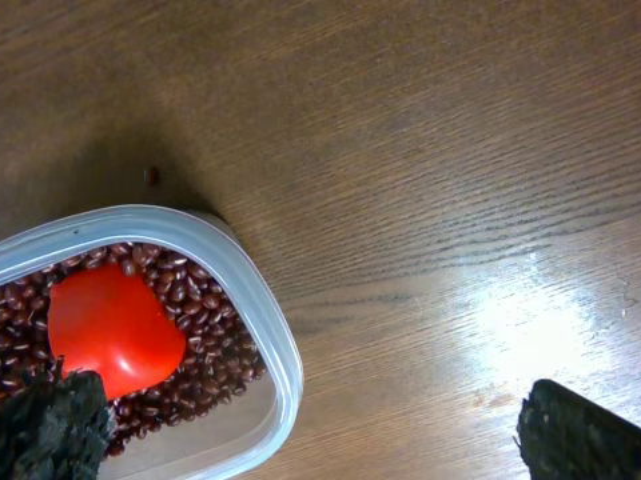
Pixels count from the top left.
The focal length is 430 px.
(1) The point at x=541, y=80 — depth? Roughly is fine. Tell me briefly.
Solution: Looks like 194 millimetres.
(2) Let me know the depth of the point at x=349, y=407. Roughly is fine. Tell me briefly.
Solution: Depth: 258 millimetres.
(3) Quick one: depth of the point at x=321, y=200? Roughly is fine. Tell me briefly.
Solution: The depth is 212 millimetres.
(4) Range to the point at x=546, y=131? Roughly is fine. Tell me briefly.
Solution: Its depth is about 202 millimetres.
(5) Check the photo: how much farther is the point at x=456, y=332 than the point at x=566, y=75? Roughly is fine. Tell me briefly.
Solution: It's 47 millimetres farther away.
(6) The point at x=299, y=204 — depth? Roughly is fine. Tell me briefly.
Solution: It's about 213 millimetres away.
